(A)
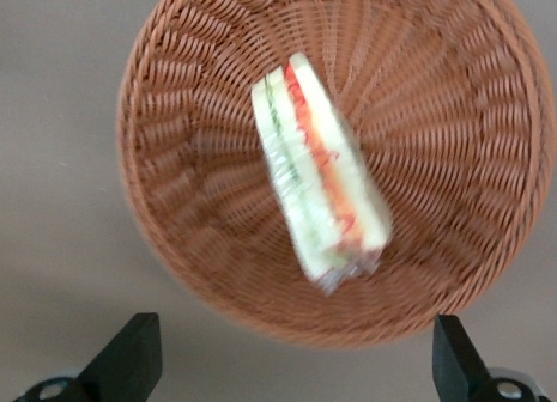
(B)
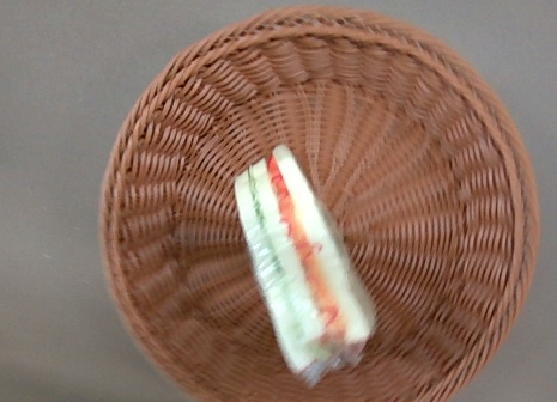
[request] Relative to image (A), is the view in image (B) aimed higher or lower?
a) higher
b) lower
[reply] a)
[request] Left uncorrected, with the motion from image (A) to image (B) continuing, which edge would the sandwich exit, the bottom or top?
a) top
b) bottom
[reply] b)
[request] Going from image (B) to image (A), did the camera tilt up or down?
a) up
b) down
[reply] b)
